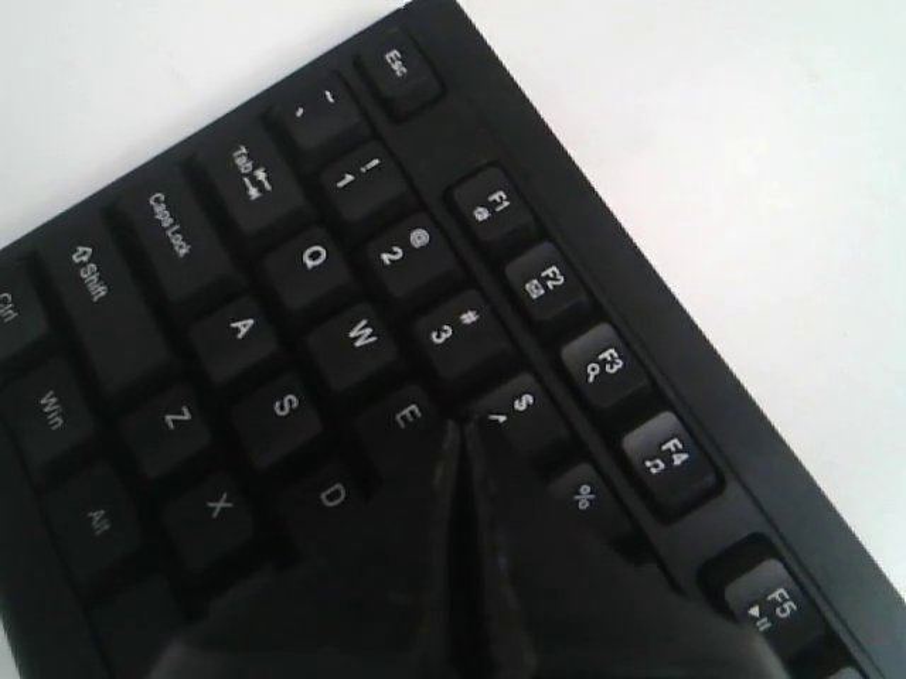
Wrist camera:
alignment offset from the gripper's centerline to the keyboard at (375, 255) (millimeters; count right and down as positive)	[-16, -36]
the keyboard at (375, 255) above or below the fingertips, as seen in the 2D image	above
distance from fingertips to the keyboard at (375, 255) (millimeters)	50
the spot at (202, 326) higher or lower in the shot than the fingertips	higher
